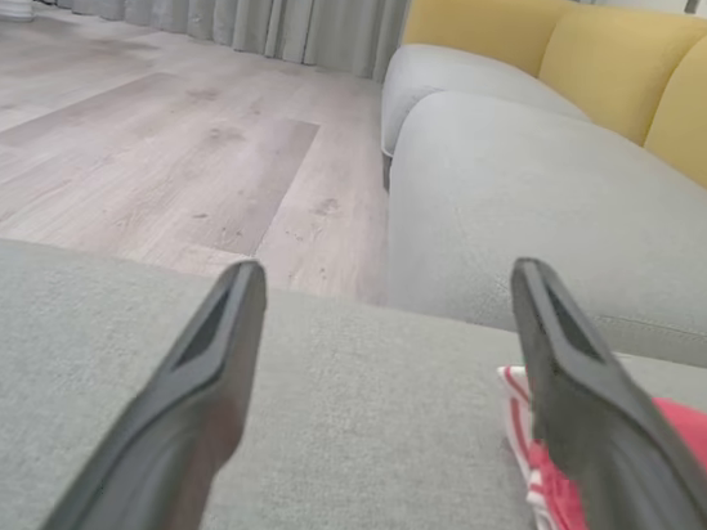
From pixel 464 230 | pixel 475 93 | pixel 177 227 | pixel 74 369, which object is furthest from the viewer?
pixel 475 93

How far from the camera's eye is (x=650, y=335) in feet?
1.899

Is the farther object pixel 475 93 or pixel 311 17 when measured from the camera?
pixel 311 17

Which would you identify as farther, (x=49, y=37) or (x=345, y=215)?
(x=49, y=37)

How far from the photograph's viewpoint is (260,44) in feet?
11.526

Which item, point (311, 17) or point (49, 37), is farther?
point (311, 17)

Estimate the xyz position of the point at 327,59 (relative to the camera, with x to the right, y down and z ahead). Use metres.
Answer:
(-0.148, -1.176, 3.543)

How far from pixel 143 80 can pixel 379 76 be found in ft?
5.114

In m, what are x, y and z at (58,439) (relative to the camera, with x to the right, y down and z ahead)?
(-0.116, 0.068, 0.254)

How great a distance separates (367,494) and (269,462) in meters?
0.042

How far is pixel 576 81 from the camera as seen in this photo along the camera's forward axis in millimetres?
2118

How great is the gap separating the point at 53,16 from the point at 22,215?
97.16 inches

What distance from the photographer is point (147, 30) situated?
3.399 metres

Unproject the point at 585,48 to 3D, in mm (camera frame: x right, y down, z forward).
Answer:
(799, -750, 2090)

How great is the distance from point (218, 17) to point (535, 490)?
3614mm

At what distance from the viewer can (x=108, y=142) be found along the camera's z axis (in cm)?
168.4

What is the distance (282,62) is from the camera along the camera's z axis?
345.7 centimetres

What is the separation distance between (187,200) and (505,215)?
92.0cm

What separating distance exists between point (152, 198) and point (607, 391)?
1431 millimetres

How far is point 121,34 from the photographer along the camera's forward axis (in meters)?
3.153

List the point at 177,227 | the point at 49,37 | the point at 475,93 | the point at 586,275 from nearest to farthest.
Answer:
1. the point at 586,275
2. the point at 177,227
3. the point at 475,93
4. the point at 49,37

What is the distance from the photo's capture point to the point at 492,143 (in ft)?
3.326

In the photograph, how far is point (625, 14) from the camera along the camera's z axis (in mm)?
1919
